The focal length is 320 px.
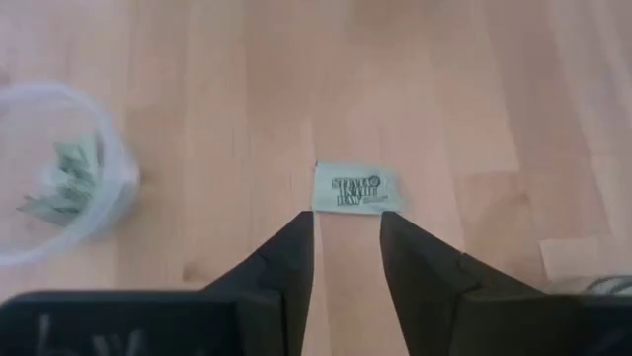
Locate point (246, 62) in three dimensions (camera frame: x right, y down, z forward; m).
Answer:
(-0.053, -0.089, 0.247)

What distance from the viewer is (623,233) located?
205 mm

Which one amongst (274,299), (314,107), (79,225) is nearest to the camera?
(274,299)

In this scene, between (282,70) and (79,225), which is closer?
(79,225)

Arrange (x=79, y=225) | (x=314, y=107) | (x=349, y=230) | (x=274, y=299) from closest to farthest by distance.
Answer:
1. (x=274, y=299)
2. (x=79, y=225)
3. (x=349, y=230)
4. (x=314, y=107)

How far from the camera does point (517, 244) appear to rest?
207mm

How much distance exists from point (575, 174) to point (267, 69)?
0.758ft

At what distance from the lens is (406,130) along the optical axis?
228 millimetres

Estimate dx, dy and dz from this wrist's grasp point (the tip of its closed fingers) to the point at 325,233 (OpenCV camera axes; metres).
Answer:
(-0.004, 0.019, 0.105)

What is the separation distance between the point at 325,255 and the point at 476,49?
7.49 inches

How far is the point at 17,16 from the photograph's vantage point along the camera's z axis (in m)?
0.27

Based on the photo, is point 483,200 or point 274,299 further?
point 483,200

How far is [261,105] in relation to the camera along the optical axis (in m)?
0.24

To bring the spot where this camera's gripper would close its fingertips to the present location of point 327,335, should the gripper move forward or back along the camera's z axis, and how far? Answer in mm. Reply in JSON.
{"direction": "forward", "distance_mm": 90}

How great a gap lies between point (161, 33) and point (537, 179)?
11.96 inches

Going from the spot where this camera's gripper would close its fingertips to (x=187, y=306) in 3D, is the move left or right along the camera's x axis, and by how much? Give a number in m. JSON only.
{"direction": "left", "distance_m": 0.024}

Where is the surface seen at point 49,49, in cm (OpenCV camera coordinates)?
(-21.7, -10.5, 25.8)

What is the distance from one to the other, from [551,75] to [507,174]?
0.281 ft

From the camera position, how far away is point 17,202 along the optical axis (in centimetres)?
22.1

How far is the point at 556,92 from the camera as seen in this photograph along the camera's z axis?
9.04 inches

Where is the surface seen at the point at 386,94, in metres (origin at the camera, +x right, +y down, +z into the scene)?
(0.053, -0.062, 0.235)

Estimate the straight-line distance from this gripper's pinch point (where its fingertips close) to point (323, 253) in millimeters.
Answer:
107

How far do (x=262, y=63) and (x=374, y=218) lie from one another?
14.4 centimetres

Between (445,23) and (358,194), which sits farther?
(445,23)

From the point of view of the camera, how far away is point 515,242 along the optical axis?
0.21m

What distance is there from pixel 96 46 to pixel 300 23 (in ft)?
0.55

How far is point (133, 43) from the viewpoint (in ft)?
0.84
